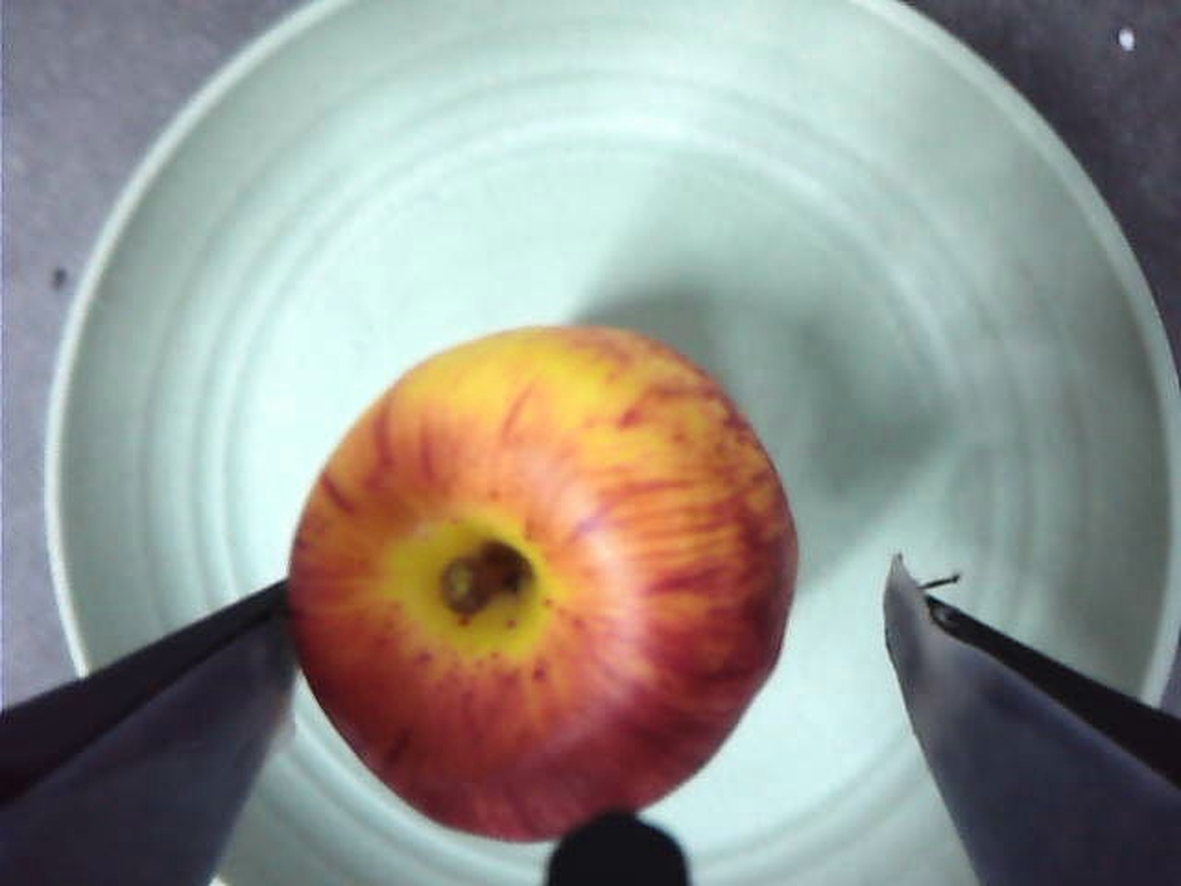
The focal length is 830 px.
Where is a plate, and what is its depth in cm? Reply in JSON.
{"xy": [794, 189], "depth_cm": 15.2}
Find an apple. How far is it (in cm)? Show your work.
Pixel: (543, 554)
Edges: (363, 760), (725, 397)
Apparent size = √((725 - 363)² + (760 - 397)²) = 513 px
True size ≈ 6.5 cm
Distance = focal length × true size / apparent size = 830 × 6.5 / 513 = 10.5 cm
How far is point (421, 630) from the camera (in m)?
0.102
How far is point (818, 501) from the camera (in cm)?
15.6
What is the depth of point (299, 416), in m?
0.170
